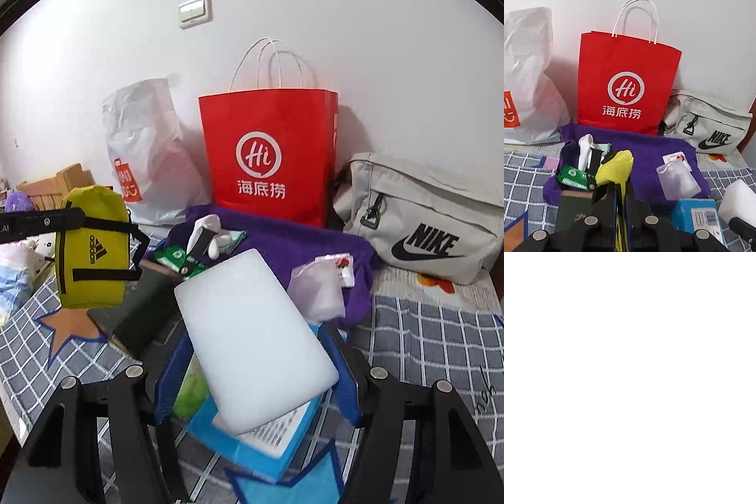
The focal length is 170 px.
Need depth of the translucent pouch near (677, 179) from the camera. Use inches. 14.5 in
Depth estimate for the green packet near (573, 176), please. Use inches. 12.3 in
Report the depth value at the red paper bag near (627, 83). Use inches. 14.8 in
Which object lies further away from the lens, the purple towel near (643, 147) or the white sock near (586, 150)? the purple towel
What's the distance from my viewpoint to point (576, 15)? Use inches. 14.2 in
